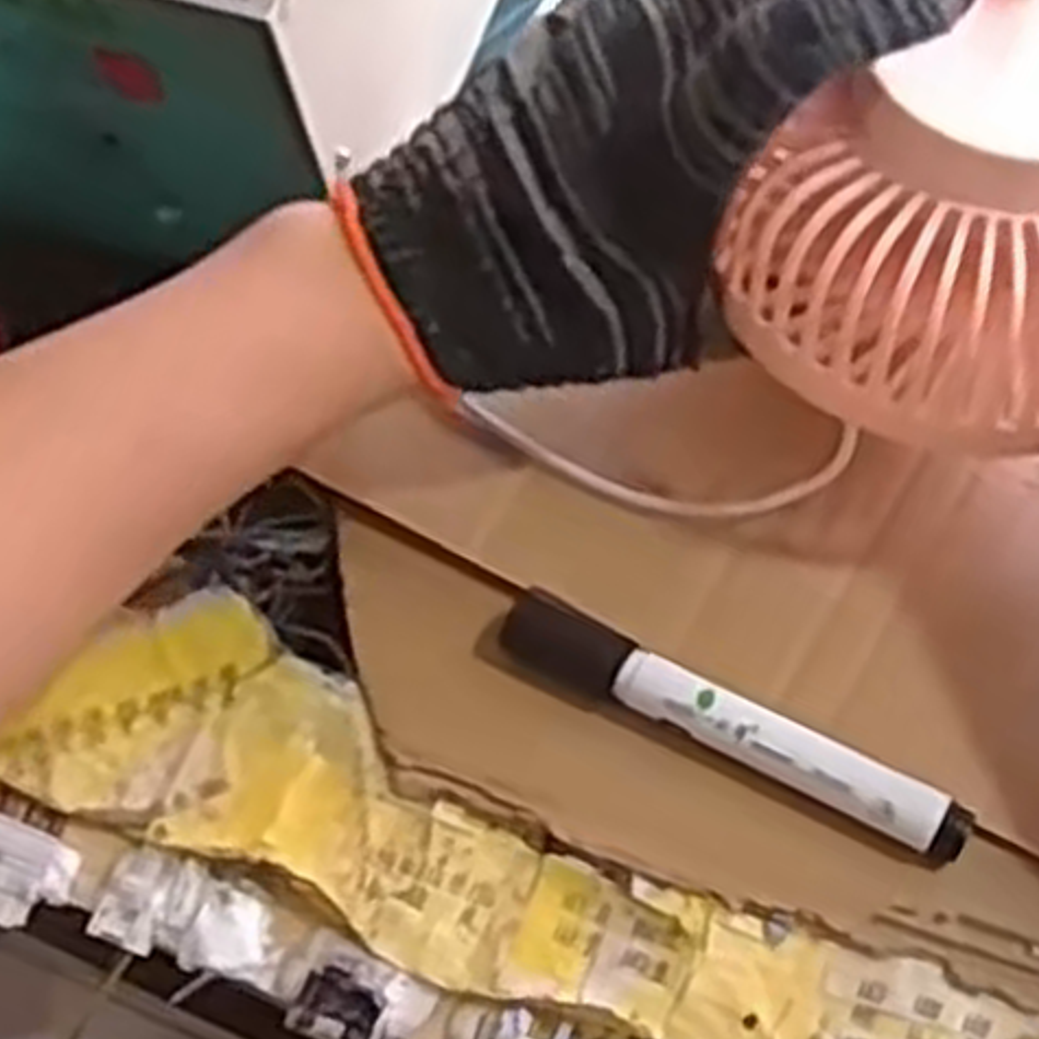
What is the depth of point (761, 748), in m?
0.418
